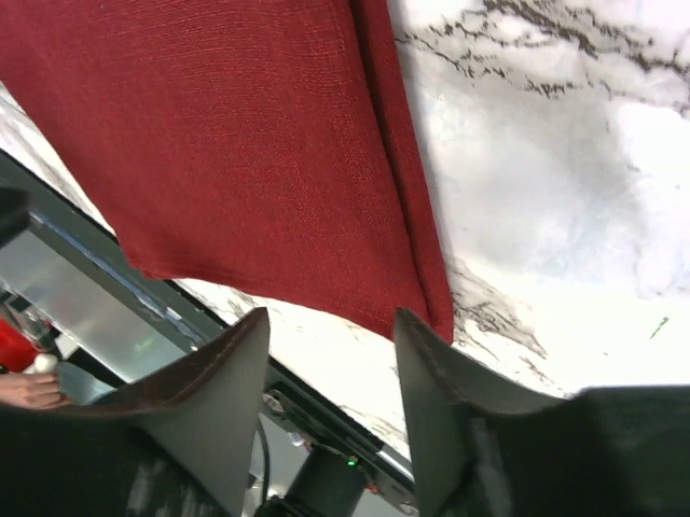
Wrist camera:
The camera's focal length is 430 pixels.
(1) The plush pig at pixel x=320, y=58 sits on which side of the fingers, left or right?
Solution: I can't answer that: there isn't a plush pig in the photo.
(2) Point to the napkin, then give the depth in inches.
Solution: x=238, y=141, 7 inches
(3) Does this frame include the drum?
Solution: nope
